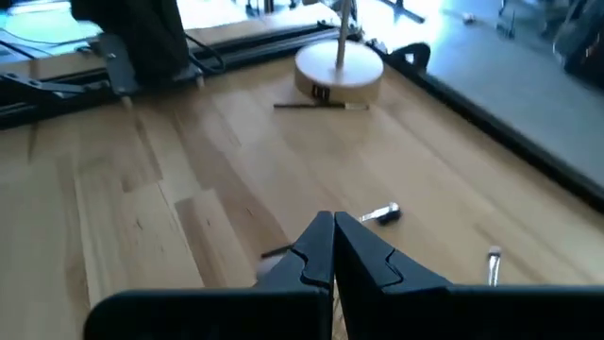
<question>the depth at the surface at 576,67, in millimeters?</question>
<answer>Approximately 2301 mm.</answer>
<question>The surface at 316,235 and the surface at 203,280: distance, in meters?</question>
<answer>I'd say 0.23 m.</answer>
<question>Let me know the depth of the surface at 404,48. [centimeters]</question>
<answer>Looks like 54 cm.</answer>
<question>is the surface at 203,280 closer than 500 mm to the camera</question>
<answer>yep</answer>
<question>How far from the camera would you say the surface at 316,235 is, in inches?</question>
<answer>About 3 in from the camera.</answer>
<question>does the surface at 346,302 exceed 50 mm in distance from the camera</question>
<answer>yep</answer>
